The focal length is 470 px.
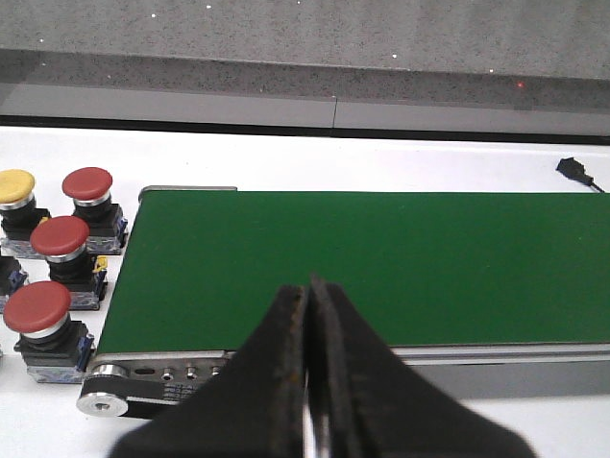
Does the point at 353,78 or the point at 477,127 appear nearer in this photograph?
the point at 353,78

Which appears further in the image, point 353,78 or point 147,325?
point 353,78

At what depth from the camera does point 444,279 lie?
0.340 meters

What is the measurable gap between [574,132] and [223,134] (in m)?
0.445

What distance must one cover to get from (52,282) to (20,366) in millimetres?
86

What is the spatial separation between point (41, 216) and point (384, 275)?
292mm

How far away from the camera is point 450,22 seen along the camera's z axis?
0.629 meters

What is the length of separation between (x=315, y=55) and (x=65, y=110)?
0.981ft

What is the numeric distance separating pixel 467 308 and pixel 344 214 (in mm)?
118

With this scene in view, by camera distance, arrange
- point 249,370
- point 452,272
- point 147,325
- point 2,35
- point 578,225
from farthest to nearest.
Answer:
point 2,35, point 578,225, point 452,272, point 147,325, point 249,370

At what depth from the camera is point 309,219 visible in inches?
14.81

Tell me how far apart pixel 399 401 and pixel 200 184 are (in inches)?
17.93

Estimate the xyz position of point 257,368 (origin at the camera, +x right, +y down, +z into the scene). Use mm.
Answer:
(-8, 23, 78)

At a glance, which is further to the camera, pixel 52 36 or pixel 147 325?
pixel 52 36

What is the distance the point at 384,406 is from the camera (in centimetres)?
6.7

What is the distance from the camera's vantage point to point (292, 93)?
21.18 inches

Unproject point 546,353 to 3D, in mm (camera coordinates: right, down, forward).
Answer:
(157, 81, 312)

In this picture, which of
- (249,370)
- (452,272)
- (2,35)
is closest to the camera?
(249,370)

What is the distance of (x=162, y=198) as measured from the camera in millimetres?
383

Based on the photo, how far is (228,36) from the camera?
0.547m

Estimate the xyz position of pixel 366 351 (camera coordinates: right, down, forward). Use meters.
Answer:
(0.011, 0.022, 0.084)

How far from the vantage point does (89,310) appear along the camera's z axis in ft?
1.276

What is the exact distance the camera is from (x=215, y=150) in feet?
1.796
